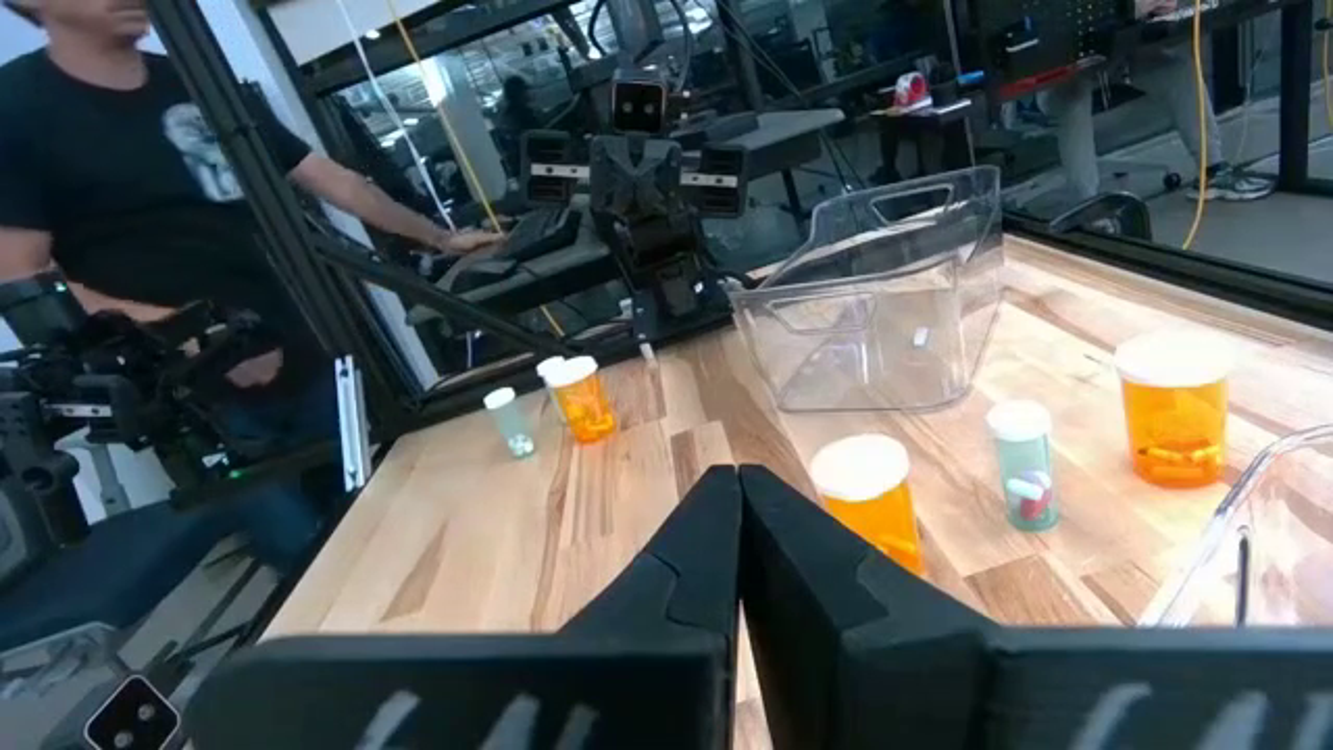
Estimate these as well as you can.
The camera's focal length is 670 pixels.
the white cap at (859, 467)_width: 0.045 m.
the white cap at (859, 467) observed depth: 0.318 m.
